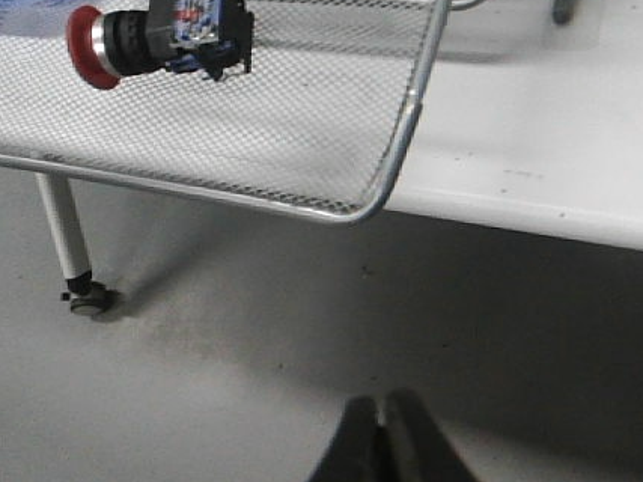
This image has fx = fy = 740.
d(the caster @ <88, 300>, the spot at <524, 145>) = 121.1 cm
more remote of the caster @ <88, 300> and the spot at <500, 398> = the caster @ <88, 300>
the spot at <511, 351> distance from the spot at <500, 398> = 7.1 cm
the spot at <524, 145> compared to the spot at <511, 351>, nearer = the spot at <524, 145>
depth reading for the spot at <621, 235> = 34.4 cm
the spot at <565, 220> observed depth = 35.5 cm
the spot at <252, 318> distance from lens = 129.2 cm
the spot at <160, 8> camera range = 33.4 cm
